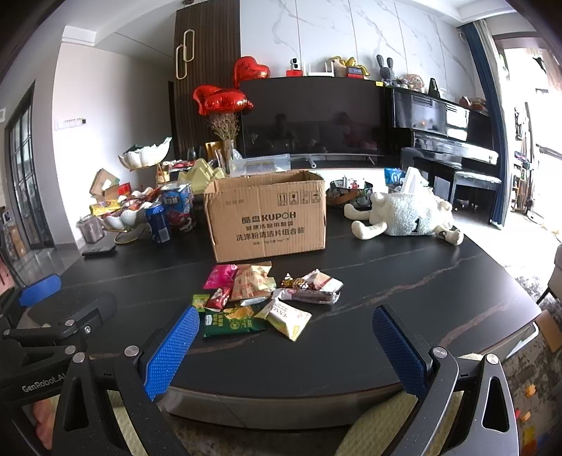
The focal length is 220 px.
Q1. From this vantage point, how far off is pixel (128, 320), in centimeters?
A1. about 28.9 centimeters

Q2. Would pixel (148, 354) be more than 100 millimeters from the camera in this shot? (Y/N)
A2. N

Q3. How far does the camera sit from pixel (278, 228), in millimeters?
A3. about 427 millimeters

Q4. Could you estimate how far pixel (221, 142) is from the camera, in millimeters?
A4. about 1749 millimeters

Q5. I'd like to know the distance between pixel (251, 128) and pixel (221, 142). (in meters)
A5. about 0.291 meters

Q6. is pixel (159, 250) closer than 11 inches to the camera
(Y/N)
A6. N

